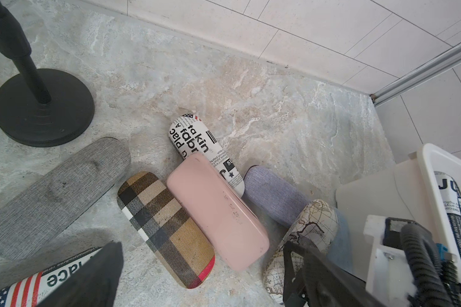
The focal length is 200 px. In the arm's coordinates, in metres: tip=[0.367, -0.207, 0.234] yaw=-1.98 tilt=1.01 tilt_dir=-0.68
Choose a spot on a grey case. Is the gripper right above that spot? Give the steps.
Grey case: pixel (56, 197)
Going straight down, the gripper lands at: (153, 248)
Error right in the image ≈ -0.115 m
Error up in the image ≈ 0.049 m
Image right, in the arm's axes = (cos(yaw), sin(yaw)) = (cos(-1.98), sin(-1.98)) = (-0.398, -0.917)
Image up, in the arm's axes = (-sin(yaw), cos(yaw)) = (0.917, -0.398)
Move = error right × image right + error up × image up = -0.115 × (-0.398, -0.917) + 0.049 × (0.917, -0.398) = (0.091, 0.086) m
Goal = tip + move = (0.367, -0.207) + (0.091, 0.086) = (0.458, -0.121) m
Length of the move = √(0.091² + 0.086²) = 0.125 m
Lined up (within 0.02 m)? 0.125 ≥ 0.02, so no
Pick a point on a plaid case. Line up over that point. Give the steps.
Plaid case: pixel (164, 226)
Going straight down, the gripper lands at: (153, 248)
Error right in the image ≈ 0.008 m
Error up in the image ≈ 0.023 m
Image right, in the arm's axes = (cos(yaw), sin(yaw)) = (cos(-1.98), sin(-1.98)) = (-0.398, -0.917)
Image up, in the arm's axes = (-sin(yaw), cos(yaw)) = (0.917, -0.398)
Move = error right × image right + error up × image up = 0.008 × (-0.398, -0.917) + 0.023 × (0.917, -0.398) = (0.018, -0.016) m
Goal = tip + move = (0.367, -0.207) + (0.018, -0.016) = (0.385, -0.223) m
Length of the move = √(0.018² + (-0.016)²) = 0.024 m
Lined up before the move (within 0.02 m)? 0.024 ≥ 0.02, so no
